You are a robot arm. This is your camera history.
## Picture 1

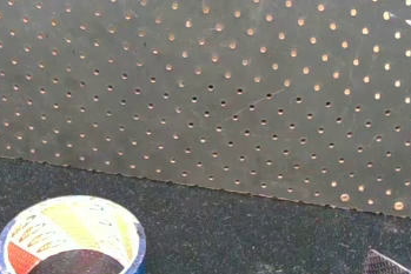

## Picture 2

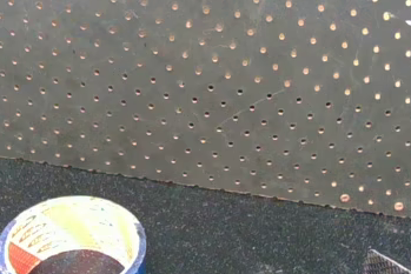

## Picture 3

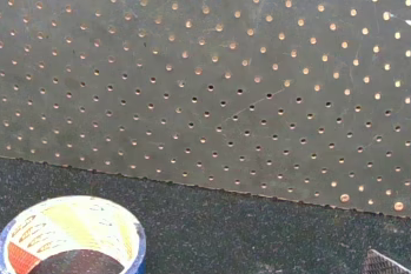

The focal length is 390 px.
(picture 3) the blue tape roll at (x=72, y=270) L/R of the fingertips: Left
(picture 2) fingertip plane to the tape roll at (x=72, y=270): 130mm
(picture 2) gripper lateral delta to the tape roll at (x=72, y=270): Left 83mm
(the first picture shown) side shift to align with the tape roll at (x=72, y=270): Left 83mm
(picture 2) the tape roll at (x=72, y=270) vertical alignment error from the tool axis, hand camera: Down 145mm
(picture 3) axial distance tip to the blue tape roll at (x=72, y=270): 128mm
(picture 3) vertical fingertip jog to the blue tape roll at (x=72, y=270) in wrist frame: Down 145mm
